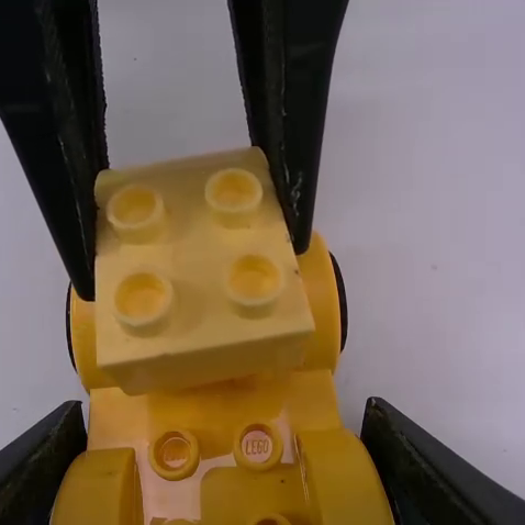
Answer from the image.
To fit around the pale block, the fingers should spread 34mm.
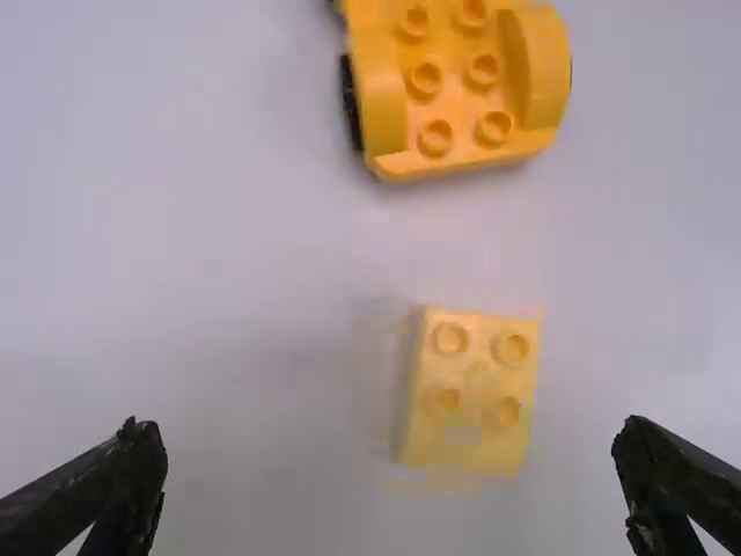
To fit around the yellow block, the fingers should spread 33mm.
